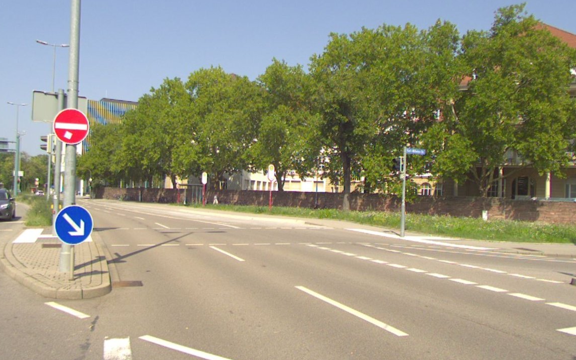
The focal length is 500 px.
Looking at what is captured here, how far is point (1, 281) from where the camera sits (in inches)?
297

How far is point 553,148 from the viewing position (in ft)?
143

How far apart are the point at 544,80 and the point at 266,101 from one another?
1070 inches

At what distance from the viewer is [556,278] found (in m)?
9.89

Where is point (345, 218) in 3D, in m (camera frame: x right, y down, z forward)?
(3.10, 2.03, 28.13)

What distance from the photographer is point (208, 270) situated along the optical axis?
934 cm

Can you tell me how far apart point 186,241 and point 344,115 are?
20.8 meters

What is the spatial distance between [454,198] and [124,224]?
3732cm

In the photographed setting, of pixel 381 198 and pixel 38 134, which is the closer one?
pixel 38 134

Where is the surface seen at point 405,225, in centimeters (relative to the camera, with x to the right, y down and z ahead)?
(535, 203, 2380)

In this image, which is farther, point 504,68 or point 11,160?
point 504,68

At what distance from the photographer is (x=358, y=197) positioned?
2144 inches

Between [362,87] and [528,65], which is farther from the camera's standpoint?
[528,65]

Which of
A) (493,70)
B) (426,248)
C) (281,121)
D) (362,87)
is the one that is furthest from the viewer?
(281,121)

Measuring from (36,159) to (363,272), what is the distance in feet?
20.1

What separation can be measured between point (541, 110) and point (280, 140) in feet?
80.3

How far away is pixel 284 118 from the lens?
53.2m

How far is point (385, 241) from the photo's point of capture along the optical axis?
16947 mm

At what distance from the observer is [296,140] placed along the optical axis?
51.7 metres

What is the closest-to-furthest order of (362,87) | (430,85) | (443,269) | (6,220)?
(443,269), (6,220), (362,87), (430,85)

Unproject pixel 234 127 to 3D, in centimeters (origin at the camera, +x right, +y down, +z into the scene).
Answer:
(-626, -587, 5814)

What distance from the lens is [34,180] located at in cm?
738

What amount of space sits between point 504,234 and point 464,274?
12822 millimetres
